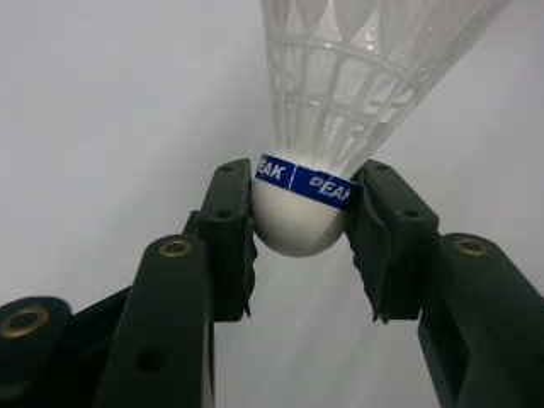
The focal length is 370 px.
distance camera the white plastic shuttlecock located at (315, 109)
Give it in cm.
9
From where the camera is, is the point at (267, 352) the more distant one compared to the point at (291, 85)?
yes
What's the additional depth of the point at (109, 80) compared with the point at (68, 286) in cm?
3
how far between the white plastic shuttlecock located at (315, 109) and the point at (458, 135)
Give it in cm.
13
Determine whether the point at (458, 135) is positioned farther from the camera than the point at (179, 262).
yes
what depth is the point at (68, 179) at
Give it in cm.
19
